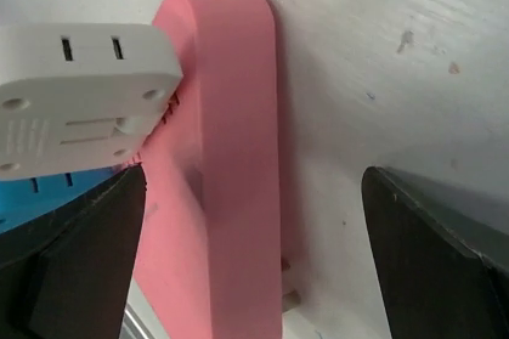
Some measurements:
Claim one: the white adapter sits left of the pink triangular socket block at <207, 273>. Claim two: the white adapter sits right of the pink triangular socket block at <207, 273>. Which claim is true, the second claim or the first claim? the first claim
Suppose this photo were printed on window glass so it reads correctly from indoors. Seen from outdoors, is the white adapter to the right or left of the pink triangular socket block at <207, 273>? right
